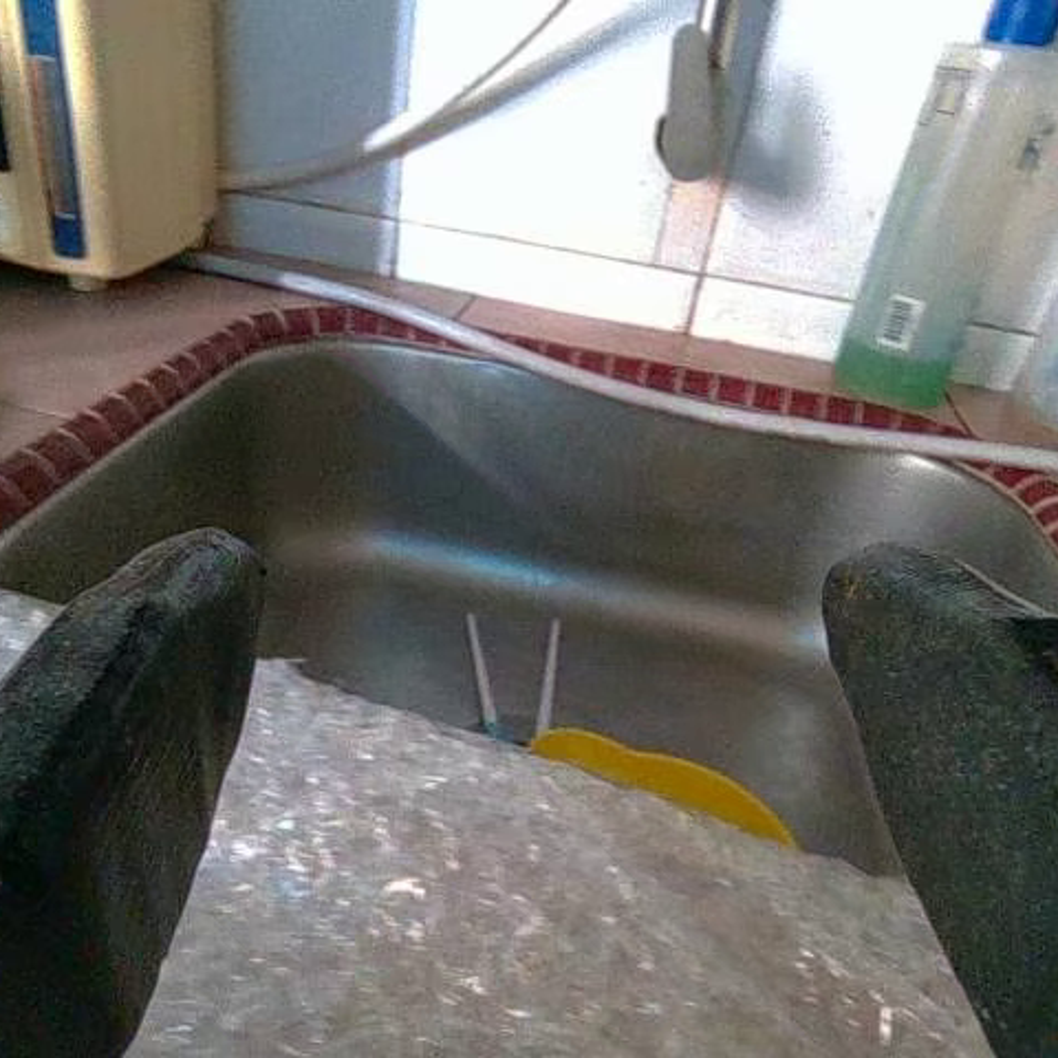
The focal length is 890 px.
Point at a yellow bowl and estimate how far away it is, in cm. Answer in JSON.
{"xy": [741, 805], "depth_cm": 34.9}
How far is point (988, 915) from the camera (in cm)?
7.1
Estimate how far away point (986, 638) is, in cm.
7.3
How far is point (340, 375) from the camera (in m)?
0.494
